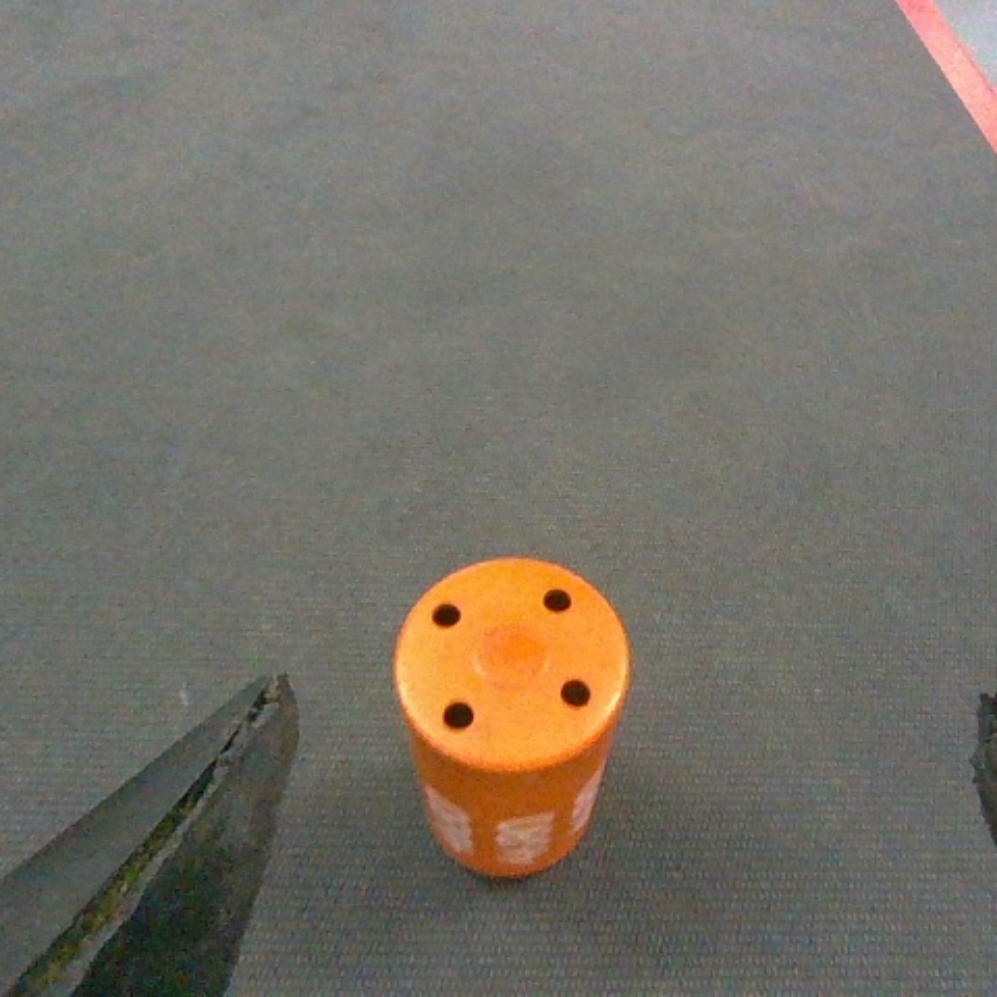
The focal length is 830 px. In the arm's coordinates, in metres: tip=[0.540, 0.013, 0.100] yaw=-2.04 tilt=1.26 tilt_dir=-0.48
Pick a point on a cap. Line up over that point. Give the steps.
Cap: pixel (509, 713)
Going straight down, the gripper lands at: (570, 972)
Gap right in the picture ~ -0.015 m
Gap up in the picture ~ 0.023 m
Picture right, in the arm's axes = (cos(yaw), sin(yaw)) = (cos(-2.04), sin(-2.04)) = (-0.452, -0.892)
Picture up, in the arm's axes = (-sin(yaw), cos(yaw)) = (0.892, -0.452)
Move = gap right * picture right + gap up * picture up = -0.015 * (-0.452, -0.892) + 0.023 * (0.892, -0.452) = (0.027, 0.003) m
Target = tip + move = (0.540, 0.013) + (0.027, 0.003) = (0.567, 0.016) m
Length of the move = sqrt(0.027**2 + 0.003**2) = 0.027 m
Lined up before moving (within 0.02 m)? 0.027 >= 0.02, so no
